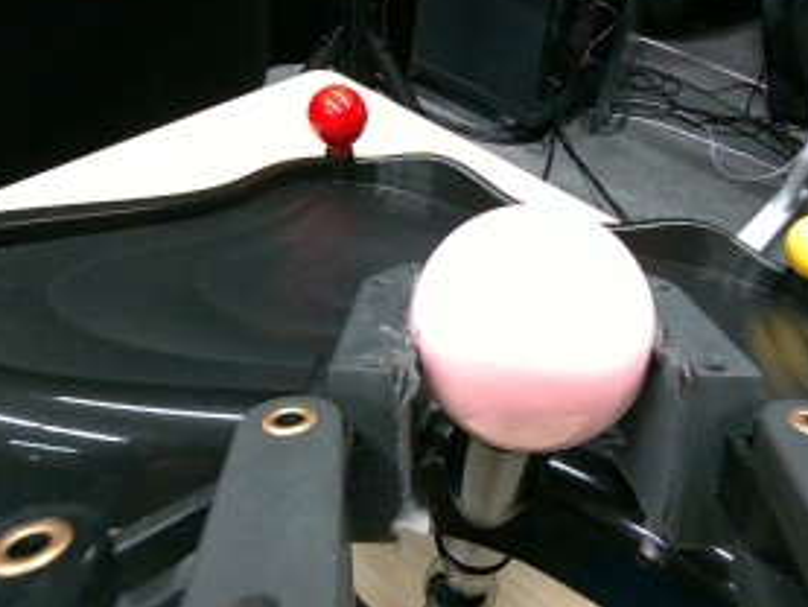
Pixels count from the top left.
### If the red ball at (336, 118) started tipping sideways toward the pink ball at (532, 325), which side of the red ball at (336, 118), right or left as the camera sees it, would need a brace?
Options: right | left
right

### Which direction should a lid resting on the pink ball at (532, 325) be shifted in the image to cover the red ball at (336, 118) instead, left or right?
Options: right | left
left

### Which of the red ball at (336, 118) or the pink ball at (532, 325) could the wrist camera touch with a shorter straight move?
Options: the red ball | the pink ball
the pink ball

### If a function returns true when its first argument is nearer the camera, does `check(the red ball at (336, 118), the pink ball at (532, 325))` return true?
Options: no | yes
no

